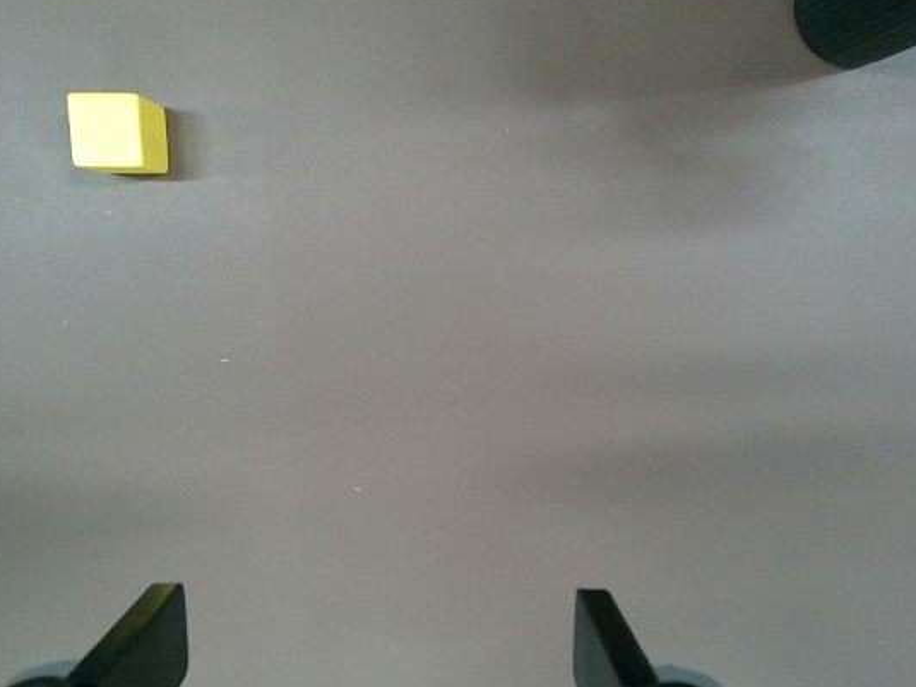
(1) Which is nearer the right edge of the frame, the black cylinder seen at (868,5) or the yellow block seen at (115,129)?
Solution: the black cylinder
(2) Suppose the image is cut down the middle and the two halves trade places. Would the yellow block seen at (115,129) then sit in the right-hand half?
Solution: yes
